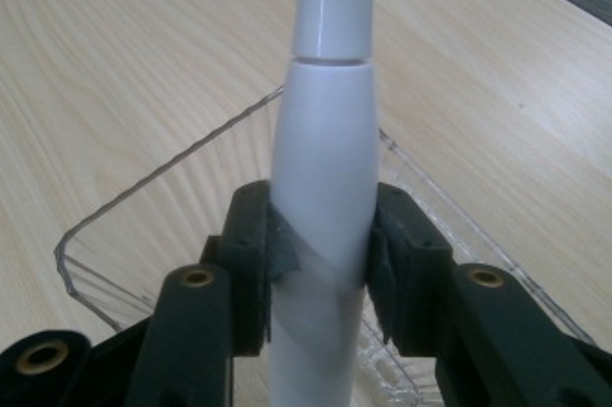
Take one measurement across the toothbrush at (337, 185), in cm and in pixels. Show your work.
True size: about 2.3 cm
Opposite edges: (271, 185), (374, 186)
Size in pixels = sqrt((374 - 271)^2 + (186 - 185)^2) = 103 px
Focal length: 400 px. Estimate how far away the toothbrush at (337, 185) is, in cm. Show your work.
Distance from the camera = focal length * true size / size in pixels = 400 * 2.3 / 103 = 8.9 cm
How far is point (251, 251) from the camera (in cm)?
7.2
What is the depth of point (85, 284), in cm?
20.7
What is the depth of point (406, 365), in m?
0.184
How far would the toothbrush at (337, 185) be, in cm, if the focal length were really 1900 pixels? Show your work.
Distance from the camera = focal length * true size / size in pixels = 1900 * 2.3 / 103 = 42.4 cm
